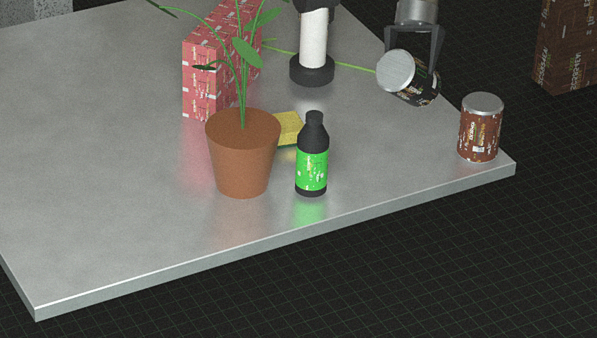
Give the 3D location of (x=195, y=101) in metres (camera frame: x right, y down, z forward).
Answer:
(-0.188, -0.123, 2.842)

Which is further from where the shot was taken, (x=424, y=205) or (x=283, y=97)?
(x=424, y=205)

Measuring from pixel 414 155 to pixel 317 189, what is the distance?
0.22 metres

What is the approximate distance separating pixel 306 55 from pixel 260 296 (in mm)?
1111

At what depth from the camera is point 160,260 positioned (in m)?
2.53

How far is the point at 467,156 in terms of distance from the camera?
277.9 centimetres

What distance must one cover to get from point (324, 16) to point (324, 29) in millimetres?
29

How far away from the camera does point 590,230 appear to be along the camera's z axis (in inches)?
164.96

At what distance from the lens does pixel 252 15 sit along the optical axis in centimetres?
288.2

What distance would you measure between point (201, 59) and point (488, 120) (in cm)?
52.0

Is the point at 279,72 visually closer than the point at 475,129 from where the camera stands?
No

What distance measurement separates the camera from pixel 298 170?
266.3cm

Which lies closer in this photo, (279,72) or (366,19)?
(279,72)

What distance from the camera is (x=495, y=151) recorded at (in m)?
2.78

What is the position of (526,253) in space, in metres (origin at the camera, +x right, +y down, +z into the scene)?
(0.599, 0.221, 4.100)

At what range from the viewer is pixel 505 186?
14.243ft

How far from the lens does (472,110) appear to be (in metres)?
2.73
